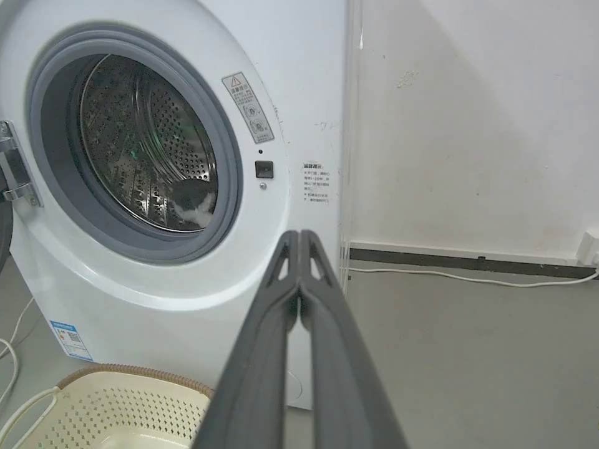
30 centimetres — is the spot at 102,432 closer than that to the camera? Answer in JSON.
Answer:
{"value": false}
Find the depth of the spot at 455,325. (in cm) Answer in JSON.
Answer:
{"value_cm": 76.2}
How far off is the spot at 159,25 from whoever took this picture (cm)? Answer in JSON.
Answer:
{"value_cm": 32.8}
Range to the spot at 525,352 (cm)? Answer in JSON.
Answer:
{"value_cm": 68.5}
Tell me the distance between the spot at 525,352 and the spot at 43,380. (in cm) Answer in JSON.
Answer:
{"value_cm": 108.9}
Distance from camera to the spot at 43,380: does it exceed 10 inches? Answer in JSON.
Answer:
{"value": true}
